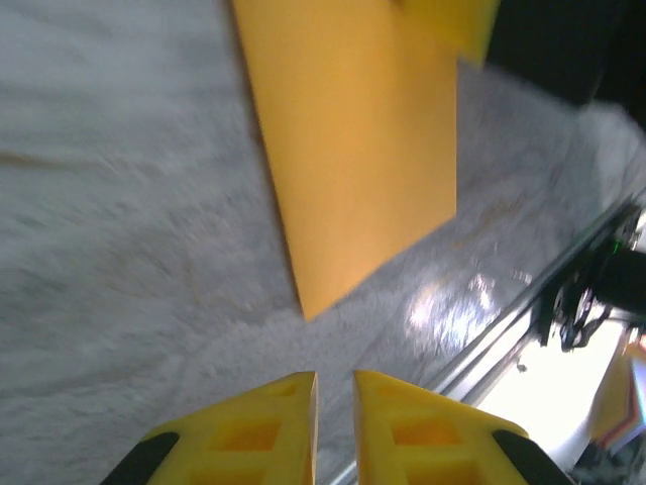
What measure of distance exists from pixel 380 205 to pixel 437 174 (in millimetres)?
37

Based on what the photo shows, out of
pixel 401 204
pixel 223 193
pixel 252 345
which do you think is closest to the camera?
pixel 223 193

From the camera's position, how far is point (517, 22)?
0.106 metres

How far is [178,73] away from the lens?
9.5 centimetres

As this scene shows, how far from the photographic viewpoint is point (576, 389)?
529 millimetres

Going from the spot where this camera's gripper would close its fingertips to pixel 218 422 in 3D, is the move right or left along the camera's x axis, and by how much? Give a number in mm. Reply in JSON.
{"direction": "left", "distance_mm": 20}

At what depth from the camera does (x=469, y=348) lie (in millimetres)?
259

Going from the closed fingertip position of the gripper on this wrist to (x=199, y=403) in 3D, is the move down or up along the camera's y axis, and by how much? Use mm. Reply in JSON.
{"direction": "down", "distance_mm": 18}

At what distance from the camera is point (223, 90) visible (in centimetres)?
10.4

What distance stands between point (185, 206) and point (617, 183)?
1.324ft

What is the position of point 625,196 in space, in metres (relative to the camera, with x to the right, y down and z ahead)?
(0.301, -0.047, 0.396)

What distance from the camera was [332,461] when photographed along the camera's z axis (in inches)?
7.54

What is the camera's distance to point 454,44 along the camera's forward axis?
118 mm

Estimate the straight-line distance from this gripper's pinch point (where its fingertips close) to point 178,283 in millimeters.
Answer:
54

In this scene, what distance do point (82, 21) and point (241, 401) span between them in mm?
83

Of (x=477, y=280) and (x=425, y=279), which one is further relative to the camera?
(x=477, y=280)

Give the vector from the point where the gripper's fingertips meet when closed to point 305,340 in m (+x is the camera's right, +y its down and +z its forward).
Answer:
(-0.010, 0.002, 0.060)

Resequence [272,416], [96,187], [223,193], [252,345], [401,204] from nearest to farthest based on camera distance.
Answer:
[272,416], [96,187], [223,193], [252,345], [401,204]

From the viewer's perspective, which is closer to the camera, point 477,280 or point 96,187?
point 96,187

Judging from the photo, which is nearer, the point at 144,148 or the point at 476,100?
the point at 144,148

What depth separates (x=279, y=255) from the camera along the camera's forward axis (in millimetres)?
133

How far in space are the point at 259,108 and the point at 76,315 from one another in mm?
72

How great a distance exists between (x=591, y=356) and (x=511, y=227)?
0.402m

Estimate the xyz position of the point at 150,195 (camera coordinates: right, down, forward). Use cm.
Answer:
(-4.5, -1.2, 10.0)

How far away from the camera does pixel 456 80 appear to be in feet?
0.542

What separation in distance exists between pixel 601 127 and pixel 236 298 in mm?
305

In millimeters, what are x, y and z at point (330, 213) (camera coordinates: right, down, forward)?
(1, -11, 142)
